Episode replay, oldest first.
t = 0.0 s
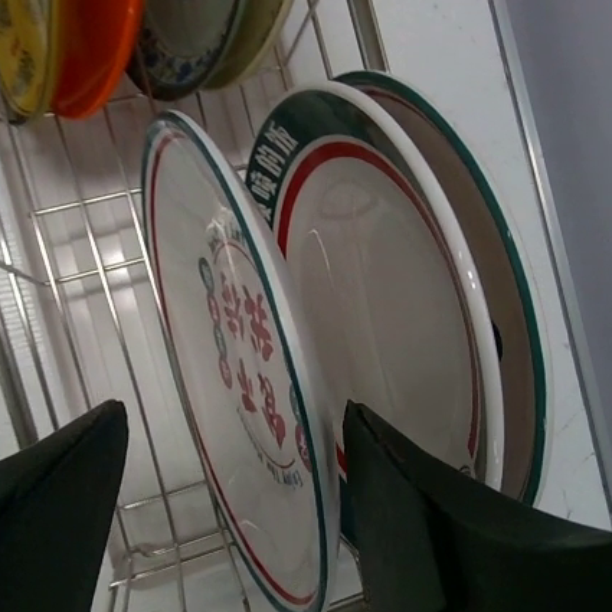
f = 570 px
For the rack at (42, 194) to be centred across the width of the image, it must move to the right.
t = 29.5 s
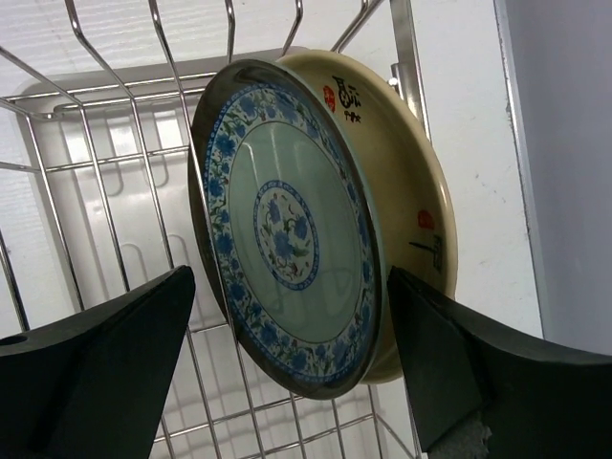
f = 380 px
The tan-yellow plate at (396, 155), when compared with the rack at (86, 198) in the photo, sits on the right.
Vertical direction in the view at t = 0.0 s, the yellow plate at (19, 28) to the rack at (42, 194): down.
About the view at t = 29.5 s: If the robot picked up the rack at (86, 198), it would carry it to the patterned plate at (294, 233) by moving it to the right in the frame.
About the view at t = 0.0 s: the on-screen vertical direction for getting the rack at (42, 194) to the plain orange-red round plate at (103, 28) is up
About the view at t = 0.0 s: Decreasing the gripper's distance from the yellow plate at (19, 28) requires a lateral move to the left.
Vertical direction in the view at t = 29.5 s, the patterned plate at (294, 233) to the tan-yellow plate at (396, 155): up.
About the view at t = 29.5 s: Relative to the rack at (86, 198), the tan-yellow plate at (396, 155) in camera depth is closer.
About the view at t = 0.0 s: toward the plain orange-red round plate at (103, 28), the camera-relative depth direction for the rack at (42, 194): closer
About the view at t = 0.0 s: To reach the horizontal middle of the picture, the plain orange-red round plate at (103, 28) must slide right.
